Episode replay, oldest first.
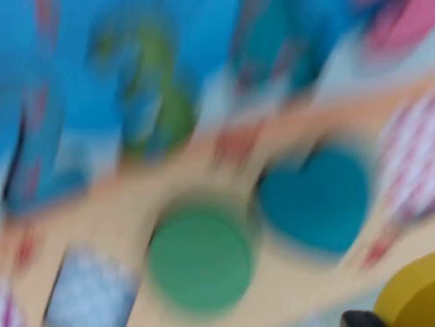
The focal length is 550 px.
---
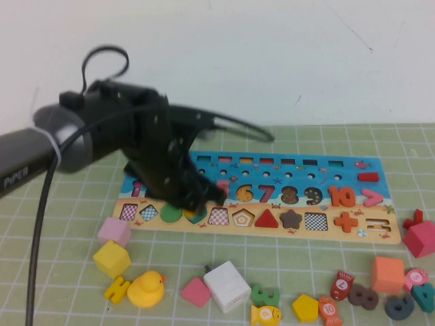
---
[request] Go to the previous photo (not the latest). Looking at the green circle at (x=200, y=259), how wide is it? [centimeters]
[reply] 3.6 cm
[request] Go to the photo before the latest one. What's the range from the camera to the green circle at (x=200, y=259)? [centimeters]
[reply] 19.1 cm
